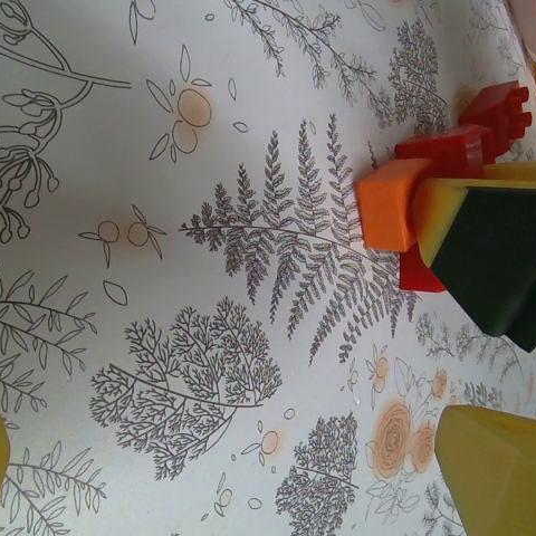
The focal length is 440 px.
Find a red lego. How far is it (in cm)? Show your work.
Location: (496, 108)
Edges: (479, 92), (523, 134)
Span in pixels = √((523 - 479)² + (134 - 92)²) = 61 px
Real span ≈ 3.7 cm
Distance = focal length · real span / span in pixels = 440 · 3.7 / 61 = 26.7 cm
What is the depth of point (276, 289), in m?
0.161
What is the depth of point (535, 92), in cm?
34.9
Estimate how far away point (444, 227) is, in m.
0.169
